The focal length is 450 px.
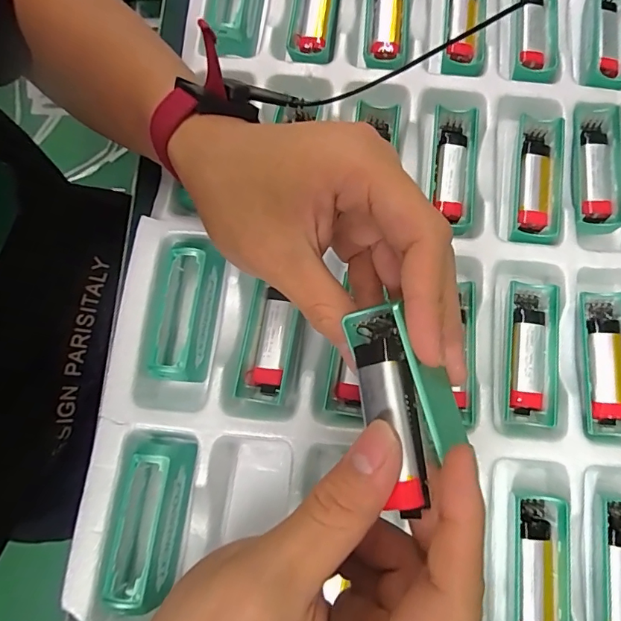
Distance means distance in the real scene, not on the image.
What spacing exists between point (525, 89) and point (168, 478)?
0.315m

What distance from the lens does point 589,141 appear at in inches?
10.30

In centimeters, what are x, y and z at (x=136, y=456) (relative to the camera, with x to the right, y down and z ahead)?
(-8.8, 7.5, 25.7)

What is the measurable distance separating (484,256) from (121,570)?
26.0cm

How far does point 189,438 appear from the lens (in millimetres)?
272

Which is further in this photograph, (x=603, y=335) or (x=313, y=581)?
(x=603, y=335)

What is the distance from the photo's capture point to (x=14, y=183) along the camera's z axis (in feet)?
0.928

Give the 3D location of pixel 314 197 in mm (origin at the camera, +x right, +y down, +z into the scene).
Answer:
(2, -41, 159)

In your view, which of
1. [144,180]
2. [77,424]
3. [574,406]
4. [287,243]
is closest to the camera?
[287,243]

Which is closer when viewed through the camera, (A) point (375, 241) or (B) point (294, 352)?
(A) point (375, 241)

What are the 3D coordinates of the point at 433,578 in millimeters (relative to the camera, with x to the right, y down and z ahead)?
(35, 74, 127)

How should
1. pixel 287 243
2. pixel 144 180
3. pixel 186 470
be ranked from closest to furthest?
pixel 287 243 → pixel 186 470 → pixel 144 180

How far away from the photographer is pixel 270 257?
0.173 metres

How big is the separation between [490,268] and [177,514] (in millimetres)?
220

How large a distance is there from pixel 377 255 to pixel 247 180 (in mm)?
61

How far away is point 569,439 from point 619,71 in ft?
0.786

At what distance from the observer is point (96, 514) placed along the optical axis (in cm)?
26.0

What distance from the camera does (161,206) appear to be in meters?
0.286

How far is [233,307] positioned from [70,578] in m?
0.155

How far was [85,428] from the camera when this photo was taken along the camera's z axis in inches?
14.14

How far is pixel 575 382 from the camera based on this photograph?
0.243m

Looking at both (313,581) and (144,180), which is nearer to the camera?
(313,581)

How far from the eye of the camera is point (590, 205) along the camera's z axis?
0.255m
